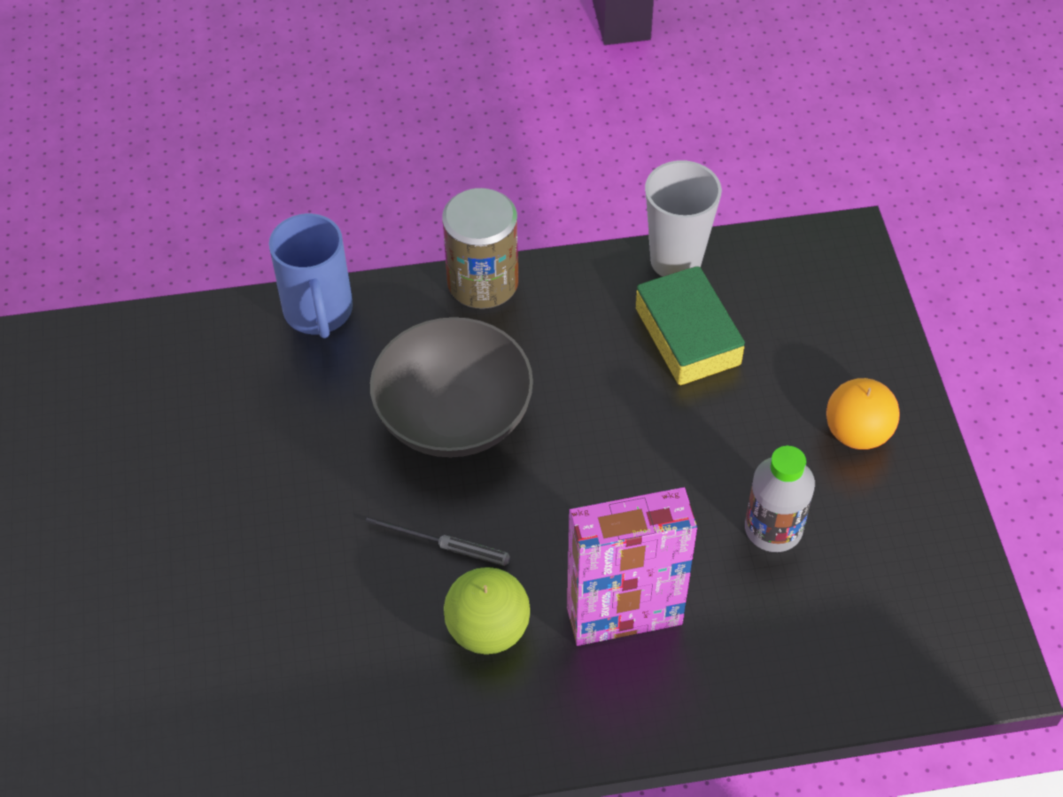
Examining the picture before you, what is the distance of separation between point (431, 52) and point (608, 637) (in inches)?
63.83

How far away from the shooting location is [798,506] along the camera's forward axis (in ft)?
4.86

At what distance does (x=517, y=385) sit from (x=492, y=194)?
19.5cm

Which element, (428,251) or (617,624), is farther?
(428,251)

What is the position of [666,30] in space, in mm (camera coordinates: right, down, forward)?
(237, -645, 2896)

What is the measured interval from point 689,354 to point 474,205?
260 millimetres

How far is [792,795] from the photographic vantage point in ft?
6.90

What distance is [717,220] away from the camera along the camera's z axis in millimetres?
2649

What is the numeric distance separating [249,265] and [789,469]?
1.36m

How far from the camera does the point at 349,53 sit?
286.9cm

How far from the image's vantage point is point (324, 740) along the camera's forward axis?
1.44 m

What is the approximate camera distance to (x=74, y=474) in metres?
1.60

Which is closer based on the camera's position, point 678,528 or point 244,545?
point 678,528

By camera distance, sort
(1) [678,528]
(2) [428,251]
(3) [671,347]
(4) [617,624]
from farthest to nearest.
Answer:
(2) [428,251] → (3) [671,347] → (4) [617,624] → (1) [678,528]

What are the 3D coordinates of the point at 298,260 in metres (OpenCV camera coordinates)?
(-0.238, -0.141, 1.694)

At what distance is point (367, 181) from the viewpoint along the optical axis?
2.70 meters

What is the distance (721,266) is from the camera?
173.7cm
